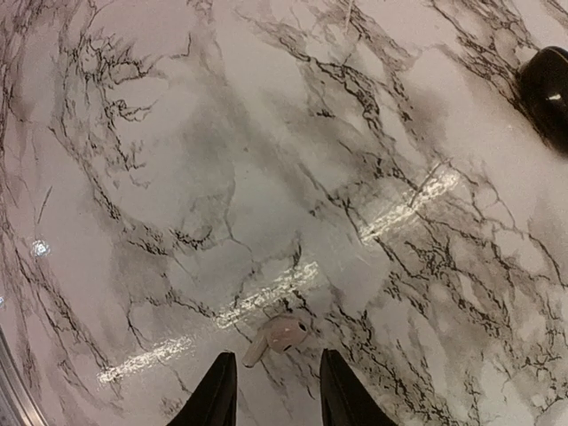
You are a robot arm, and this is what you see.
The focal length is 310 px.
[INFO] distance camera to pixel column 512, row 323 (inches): 4
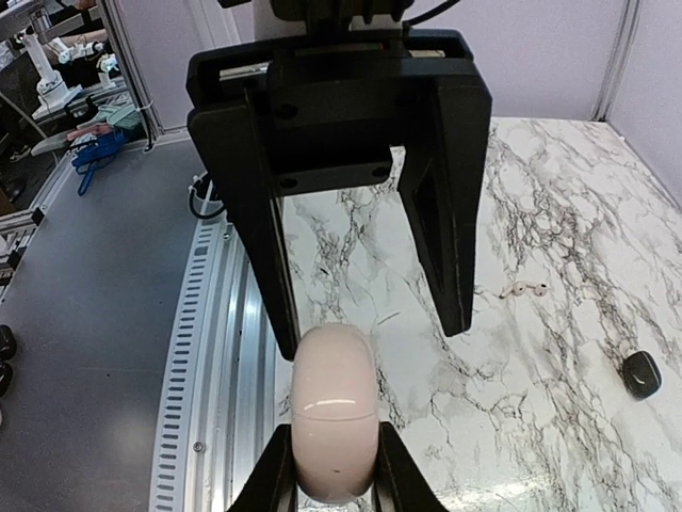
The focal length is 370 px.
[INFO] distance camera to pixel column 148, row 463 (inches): 12
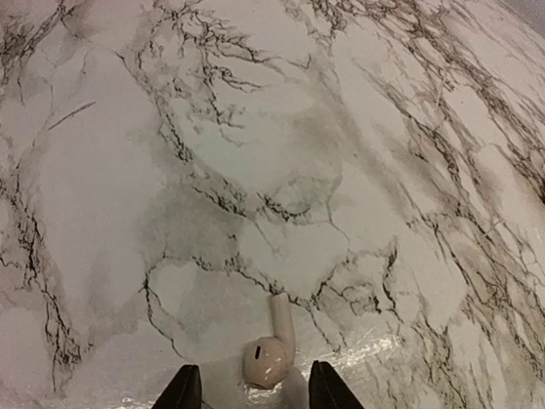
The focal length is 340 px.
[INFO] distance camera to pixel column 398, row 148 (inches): 6
